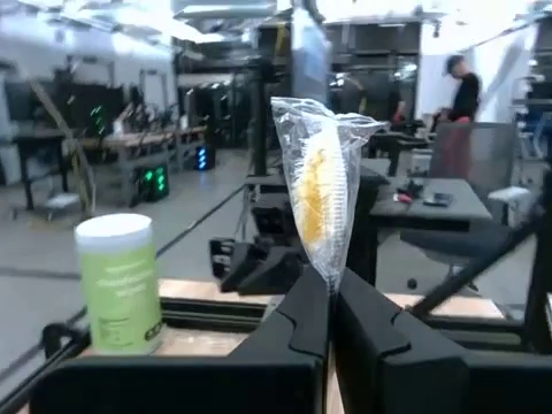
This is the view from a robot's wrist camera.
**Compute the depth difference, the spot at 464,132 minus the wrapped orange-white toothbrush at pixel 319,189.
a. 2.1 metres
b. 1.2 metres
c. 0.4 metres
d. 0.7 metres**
a. 2.1 metres

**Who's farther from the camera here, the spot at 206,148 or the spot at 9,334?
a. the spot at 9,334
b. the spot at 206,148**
b. the spot at 206,148

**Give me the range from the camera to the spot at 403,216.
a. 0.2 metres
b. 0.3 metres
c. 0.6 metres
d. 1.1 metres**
d. 1.1 metres

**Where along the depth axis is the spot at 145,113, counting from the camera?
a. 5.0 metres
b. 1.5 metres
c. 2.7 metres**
a. 5.0 metres

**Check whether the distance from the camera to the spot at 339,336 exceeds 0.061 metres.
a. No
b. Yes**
b. Yes

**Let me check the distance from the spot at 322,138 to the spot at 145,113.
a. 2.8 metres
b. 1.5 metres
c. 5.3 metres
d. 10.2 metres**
c. 5.3 metres

